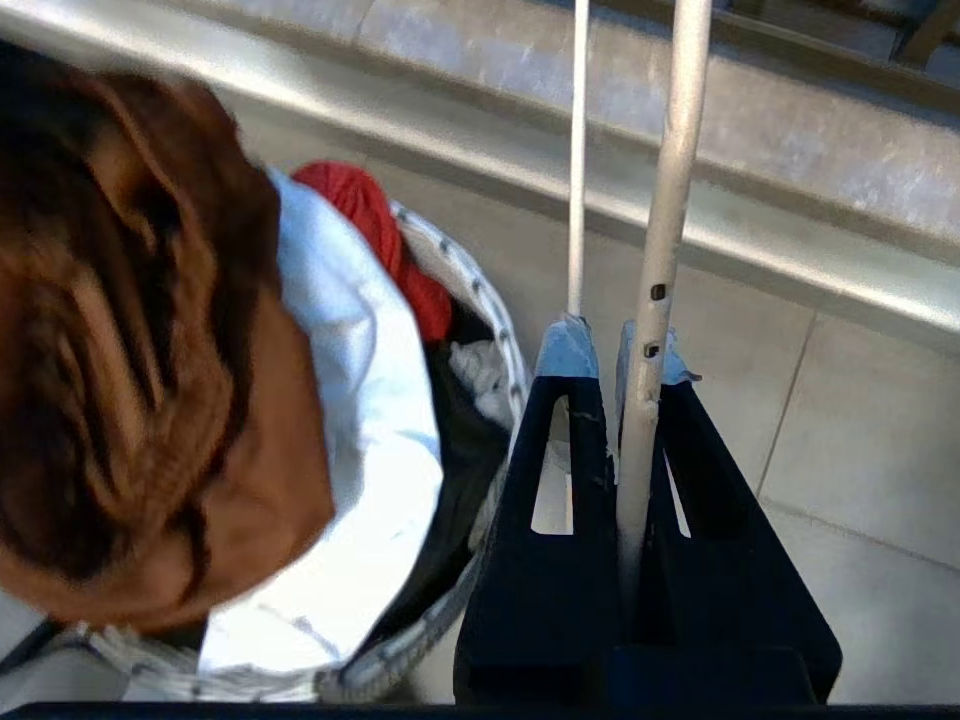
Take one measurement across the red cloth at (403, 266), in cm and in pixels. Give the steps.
Physical span ≈ 15.4 cm
Edges: (320, 162), (450, 325)
Apparent span = √((450 − 320)² + (325 − 162)²) = 208 px
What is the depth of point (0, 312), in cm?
33.2
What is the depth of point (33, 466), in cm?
34.6
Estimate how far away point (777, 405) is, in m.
0.76
